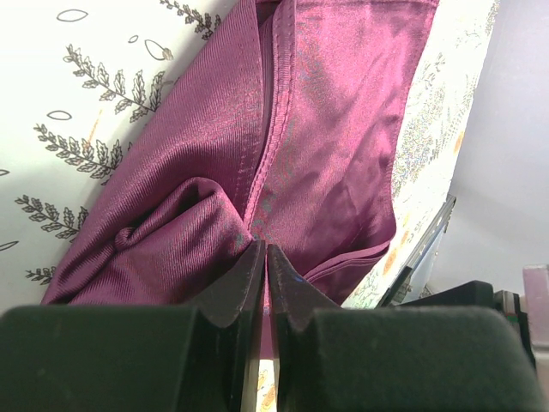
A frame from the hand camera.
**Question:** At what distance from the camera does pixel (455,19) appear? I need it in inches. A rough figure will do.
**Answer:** 11 inches.

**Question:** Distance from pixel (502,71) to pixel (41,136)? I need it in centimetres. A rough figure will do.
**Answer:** 55 centimetres.

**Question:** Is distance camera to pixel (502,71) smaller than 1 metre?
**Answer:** Yes.

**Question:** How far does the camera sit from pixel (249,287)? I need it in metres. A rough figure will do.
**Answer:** 0.09 metres.

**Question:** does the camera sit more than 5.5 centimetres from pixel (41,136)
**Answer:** Yes.

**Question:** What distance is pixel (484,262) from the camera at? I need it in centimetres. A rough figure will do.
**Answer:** 65 centimetres.

